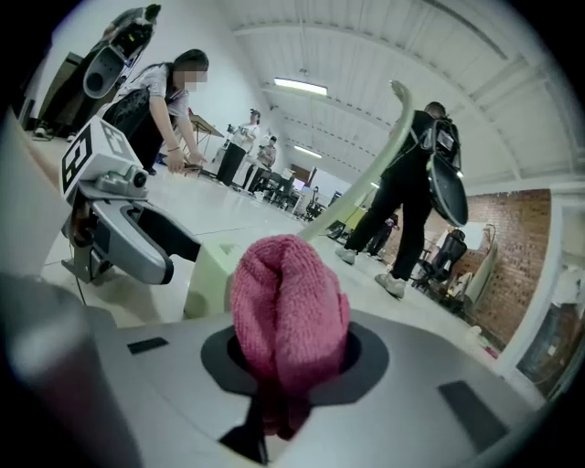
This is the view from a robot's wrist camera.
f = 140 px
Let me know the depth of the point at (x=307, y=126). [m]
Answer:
4.0 m
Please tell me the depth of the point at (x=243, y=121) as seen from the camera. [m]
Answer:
2.9 m
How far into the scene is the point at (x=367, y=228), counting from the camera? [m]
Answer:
0.9 m
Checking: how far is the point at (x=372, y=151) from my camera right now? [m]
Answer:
3.7 m
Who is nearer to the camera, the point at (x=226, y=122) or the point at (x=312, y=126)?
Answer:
the point at (x=226, y=122)
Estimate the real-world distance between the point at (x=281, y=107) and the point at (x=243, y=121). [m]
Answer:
1.5 m
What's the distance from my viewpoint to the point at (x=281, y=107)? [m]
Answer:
3.5 m
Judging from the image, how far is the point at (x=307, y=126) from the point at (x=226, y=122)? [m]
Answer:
2.8 m
